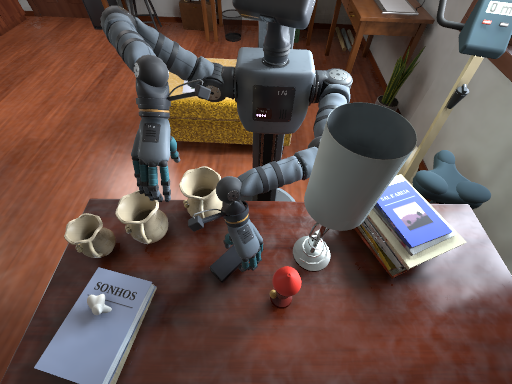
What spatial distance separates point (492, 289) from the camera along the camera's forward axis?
2.306 ft

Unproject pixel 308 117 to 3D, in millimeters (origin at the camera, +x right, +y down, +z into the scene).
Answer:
(495, -702, 2399)

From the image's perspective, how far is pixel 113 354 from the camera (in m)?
0.542

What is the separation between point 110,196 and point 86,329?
142.6 centimetres

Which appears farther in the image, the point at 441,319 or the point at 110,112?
the point at 110,112

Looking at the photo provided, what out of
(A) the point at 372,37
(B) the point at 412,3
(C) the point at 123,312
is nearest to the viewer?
(C) the point at 123,312

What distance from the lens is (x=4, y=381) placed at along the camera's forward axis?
0.560 m

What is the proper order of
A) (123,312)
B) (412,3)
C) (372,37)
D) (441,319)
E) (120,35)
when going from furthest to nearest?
1. (372,37)
2. (412,3)
3. (441,319)
4. (123,312)
5. (120,35)

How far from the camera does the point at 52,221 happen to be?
1676mm

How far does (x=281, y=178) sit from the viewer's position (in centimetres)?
57.3

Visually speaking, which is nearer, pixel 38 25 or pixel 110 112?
pixel 110 112

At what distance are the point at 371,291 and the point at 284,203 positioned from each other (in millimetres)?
360

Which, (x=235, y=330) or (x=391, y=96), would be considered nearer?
(x=235, y=330)

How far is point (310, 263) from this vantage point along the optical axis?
2.317 feet

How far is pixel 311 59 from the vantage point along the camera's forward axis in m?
0.747

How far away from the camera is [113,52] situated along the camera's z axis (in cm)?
308.2

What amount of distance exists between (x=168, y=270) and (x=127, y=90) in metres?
2.508

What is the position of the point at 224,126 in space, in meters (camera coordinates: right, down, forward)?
(-0.227, -0.471, 1.830)

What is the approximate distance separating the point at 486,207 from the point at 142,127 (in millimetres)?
1791

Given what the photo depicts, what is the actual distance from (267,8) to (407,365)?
2.866ft

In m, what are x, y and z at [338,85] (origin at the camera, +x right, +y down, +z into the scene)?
(0.232, -0.299, 0.715)

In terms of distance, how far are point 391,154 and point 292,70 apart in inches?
15.80

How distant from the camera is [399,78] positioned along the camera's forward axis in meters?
2.077
